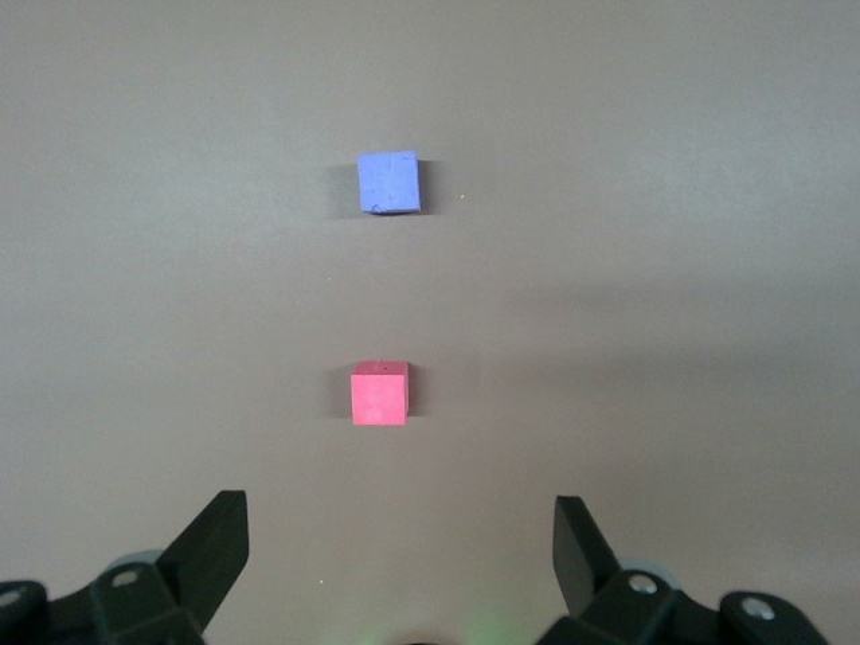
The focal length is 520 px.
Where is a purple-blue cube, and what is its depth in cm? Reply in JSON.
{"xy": [386, 174], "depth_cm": 54.3}
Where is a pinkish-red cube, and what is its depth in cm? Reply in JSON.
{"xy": [380, 382], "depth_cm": 58.3}
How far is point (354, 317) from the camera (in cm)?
63.0
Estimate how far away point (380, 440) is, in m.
0.658
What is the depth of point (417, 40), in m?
0.572
